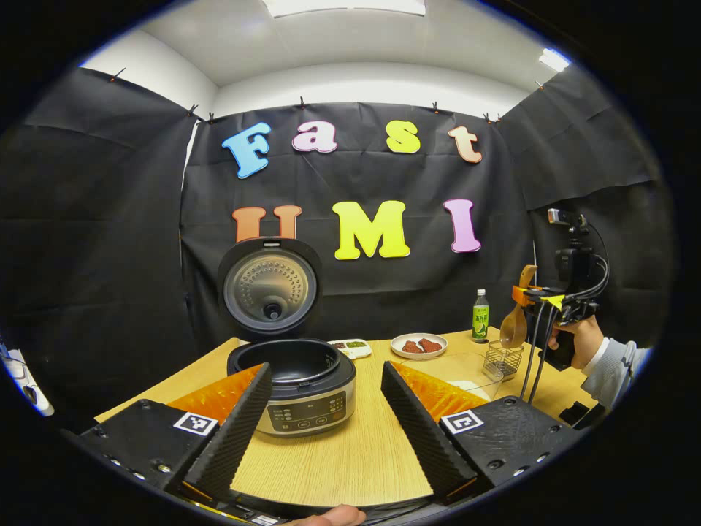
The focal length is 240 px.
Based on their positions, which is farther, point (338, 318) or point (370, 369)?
point (338, 318)

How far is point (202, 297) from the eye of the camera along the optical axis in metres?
0.954

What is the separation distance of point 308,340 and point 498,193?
1.126m

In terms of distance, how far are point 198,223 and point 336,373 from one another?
1056mm

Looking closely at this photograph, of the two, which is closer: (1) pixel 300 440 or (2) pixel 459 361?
(1) pixel 300 440

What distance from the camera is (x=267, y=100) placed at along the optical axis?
1.079 m

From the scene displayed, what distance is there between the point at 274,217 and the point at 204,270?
45.1 centimetres

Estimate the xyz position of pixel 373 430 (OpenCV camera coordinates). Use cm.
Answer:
(5.1, 34.8, 32.3)

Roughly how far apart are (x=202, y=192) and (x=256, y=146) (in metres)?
0.399

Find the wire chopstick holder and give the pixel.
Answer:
(502, 359)

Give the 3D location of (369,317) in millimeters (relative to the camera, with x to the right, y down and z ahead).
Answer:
(84, 268, 989)

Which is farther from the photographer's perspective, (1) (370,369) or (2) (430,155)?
(2) (430,155)

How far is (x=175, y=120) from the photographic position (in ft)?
2.553

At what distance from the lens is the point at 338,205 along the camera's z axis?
3.375 ft

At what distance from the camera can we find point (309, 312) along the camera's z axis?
51.9 cm

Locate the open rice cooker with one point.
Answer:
(298, 380)

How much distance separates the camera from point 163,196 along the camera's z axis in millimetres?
811

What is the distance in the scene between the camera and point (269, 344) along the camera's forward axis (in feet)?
1.479

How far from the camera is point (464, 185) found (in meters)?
0.994
